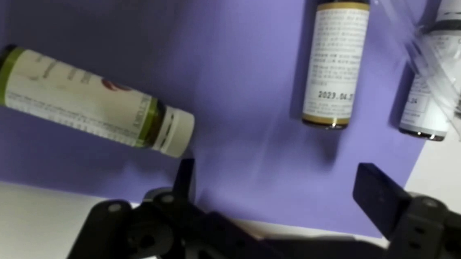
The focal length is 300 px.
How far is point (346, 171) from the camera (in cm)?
18.9
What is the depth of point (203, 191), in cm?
16.7
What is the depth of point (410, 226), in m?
0.09
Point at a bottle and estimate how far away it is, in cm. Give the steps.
Pixel: (37, 86)
Edge pixels: (81, 130), (99, 76)
Apparent size = sqrt((99 - 81)^2 + (130 - 76)^2) = 57 px
Real size ≈ 2.3 cm
Depth = focal length * real size / apparent size = 300 * 2.3 / 57 = 12.1 cm
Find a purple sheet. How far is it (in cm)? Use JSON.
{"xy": [207, 47], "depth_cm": 14.7}
